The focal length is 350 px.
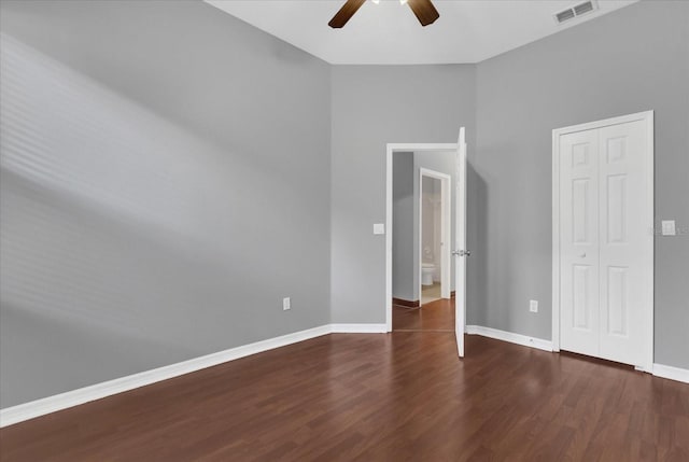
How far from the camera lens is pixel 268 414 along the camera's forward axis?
218 centimetres

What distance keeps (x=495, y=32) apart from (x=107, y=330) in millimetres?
4138

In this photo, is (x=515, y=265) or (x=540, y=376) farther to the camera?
(x=515, y=265)

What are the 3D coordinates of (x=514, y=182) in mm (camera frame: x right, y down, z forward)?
(1779, -508, 3682)

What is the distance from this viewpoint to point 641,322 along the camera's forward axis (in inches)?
113

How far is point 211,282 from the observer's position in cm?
298

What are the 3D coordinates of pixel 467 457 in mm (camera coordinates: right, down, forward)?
(620, 1137, 1765)

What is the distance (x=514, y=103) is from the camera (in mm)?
3684

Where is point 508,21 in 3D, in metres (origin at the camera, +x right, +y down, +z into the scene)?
(1.49, -1.91, 3.19)

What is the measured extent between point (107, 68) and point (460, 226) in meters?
3.01

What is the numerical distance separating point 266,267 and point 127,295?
120cm

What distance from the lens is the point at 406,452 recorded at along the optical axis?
1793 mm

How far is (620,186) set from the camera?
299 centimetres

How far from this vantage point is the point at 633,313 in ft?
9.59

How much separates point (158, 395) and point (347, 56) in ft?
11.8

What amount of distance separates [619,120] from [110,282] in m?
4.20

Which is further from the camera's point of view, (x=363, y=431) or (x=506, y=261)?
(x=506, y=261)

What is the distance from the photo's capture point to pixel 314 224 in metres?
3.85

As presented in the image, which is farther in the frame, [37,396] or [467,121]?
[467,121]

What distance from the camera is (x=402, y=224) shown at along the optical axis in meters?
5.51

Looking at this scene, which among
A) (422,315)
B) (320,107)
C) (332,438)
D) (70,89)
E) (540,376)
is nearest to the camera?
(332,438)

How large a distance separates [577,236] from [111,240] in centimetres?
386

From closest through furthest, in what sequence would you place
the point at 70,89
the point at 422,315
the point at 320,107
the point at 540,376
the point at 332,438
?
the point at 332,438, the point at 70,89, the point at 540,376, the point at 320,107, the point at 422,315
